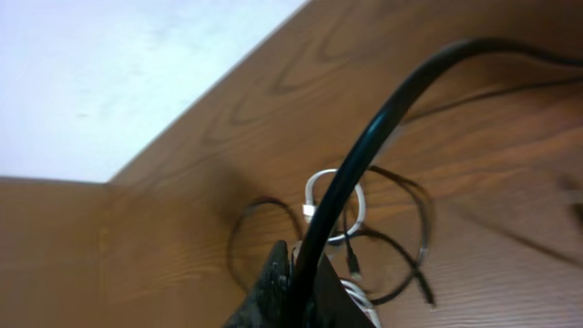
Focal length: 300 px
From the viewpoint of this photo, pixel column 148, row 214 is 27.6in away.
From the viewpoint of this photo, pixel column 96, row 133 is 26.2in away.
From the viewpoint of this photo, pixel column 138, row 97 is 23.1in away.
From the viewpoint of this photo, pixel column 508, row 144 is 10.8in away.
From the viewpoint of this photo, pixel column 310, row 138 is 16.8in away.
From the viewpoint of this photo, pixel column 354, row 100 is 15.3in away.
